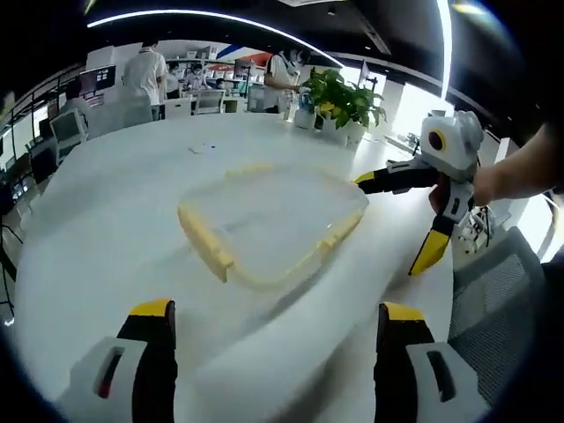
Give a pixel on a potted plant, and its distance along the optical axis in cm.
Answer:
(343, 101), 62.7 cm

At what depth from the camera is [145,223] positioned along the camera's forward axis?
194mm

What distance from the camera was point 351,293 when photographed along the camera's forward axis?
0.17 m

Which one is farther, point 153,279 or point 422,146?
point 422,146

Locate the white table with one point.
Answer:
(96, 230)

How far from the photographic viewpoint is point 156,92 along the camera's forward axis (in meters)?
1.68

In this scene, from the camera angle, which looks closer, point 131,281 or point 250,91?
point 131,281

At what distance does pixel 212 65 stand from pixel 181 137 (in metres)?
5.07

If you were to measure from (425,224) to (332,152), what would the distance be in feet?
1.27

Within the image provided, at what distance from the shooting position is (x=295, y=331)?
135 mm

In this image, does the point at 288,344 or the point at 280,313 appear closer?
the point at 288,344

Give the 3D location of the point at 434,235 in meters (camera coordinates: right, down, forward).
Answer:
(0.139, 0.016, 0.125)

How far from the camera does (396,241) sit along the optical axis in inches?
10.20

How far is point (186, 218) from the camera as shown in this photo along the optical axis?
0.12 meters

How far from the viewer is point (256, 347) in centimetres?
11.9

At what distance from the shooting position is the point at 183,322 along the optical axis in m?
0.12

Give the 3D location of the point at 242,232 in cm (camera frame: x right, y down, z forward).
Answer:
(-2.3, 0.9, 11.6)

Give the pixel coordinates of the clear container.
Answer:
(272, 224)

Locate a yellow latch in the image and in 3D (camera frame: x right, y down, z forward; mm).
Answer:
(204, 239), at (-45, 13, 105)

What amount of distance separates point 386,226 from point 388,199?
0.425 feet

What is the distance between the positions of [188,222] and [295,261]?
7.5 cm
